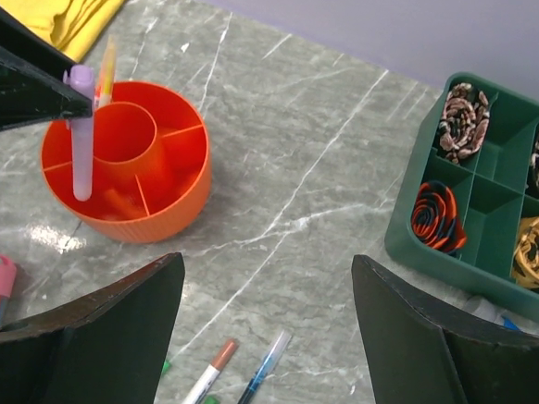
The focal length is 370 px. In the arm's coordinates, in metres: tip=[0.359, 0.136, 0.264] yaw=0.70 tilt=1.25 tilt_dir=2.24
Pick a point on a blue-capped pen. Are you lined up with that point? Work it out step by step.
Blue-capped pen: pixel (276, 348)
Spot straight below the gripper: (251, 322)
Offset right in the picture ≈ 0.027 m
Offset up in the picture ≈ -0.027 m
Picture right, in the arm's axes = (cos(yaw), sin(yaw)) = (cos(0.70), sin(0.70)) = (0.765, 0.644)
Picture up, in the arm's axes = (-sin(yaw), cos(yaw)) = (-0.644, 0.765)
Move = offset right × picture right + offset up × picture up = 0.027 × (0.765, 0.644) + (-0.027) × (-0.644, 0.765) = (0.038, -0.003) m
New position = tip + move = (0.359, 0.136) + (0.038, -0.003) = (0.397, 0.133) m
Distance to move = √(0.038² + (-0.003)²) = 0.038 m
Lined up (within 0.02 m)? 0.038 ≥ 0.02, so no
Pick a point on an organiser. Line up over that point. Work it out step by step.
Organiser: pixel (486, 182)
Spot straight below the gripper: (251, 322)
Offset right in the picture ≈ 0.256 m
Offset up in the picture ≈ 0.149 m
Picture right, in the arm's axes = (cos(yaw), sin(yaw)) = (cos(0.70), sin(0.70)) = (0.765, 0.644)
Picture up, in the arm's axes = (-sin(yaw), cos(yaw)) = (-0.644, 0.765)
Move = offset right × picture right + offset up × picture up = 0.256 × (0.765, 0.644) + 0.149 × (-0.644, 0.765) = (0.100, 0.279) m
New position = tip + move = (0.359, 0.136) + (0.100, 0.279) = (0.459, 0.415) m
Distance to move = √(0.100² + 0.279²) = 0.296 m
Already lined up (within 0.02 m)? 0.296 ≥ 0.02, so no
